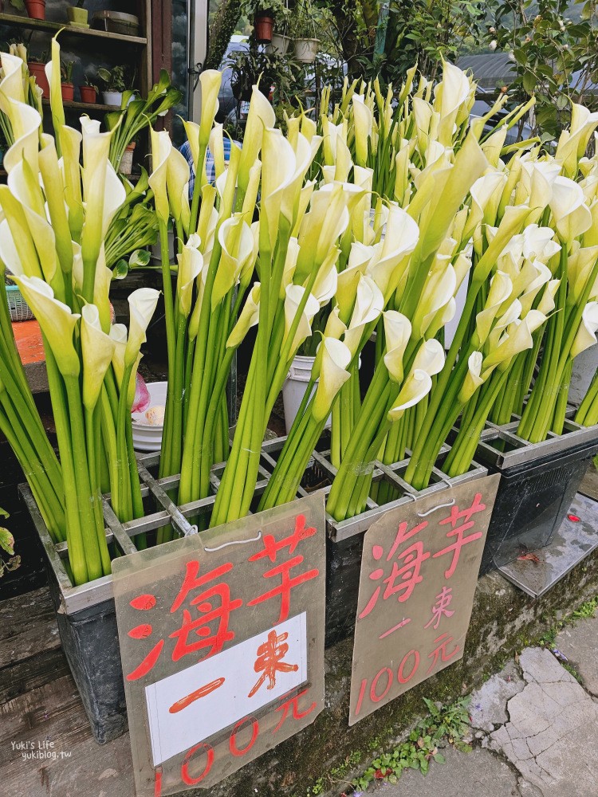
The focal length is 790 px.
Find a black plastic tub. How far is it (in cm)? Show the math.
Location: (94, 662)
Endpoints: (49, 567), (115, 737)
Apparent span = sqrt((115 - 49)^2 + (737 - 567)^2) = 182 px
Real span ≈ 31.3 cm
Depth = focal length * real span / apparent span = 790 * 31.3 / 182 = 135.9 cm
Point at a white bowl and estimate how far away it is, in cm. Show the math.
Location: (142, 425)
Endpoints: (143, 450), (157, 382)
Apparent span = sqrt((157 - 143)^2 + (450 - 382)^2) = 69 px
Real span ≈ 17.7 cm
Depth = focal length * real span / apparent span = 790 * 17.7 / 69 = 202.7 cm
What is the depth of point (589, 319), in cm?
167.1
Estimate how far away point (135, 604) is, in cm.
126.5
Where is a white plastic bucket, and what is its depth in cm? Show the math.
Location: (297, 388)
Endpoints: (287, 433), (302, 355)
Apparent span = sqrt((302 - 287)^2 + (433 - 355)^2) = 79 px
Real span ≈ 22.0 cm
Depth = focal length * real span / apparent span = 790 * 22.0 / 79 = 220.0 cm
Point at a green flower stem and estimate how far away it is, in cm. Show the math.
Location: (171, 355)
Endpoints: (163, 221), (168, 474)
Apparent span = sqrt((168 - 163)^2 + (474 - 221)^2) = 253 px
Real span ≈ 45.7 cm
Depth = focal length * real span / apparent span = 790 * 45.7 / 253 = 142.7 cm
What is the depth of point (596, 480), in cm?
279.6
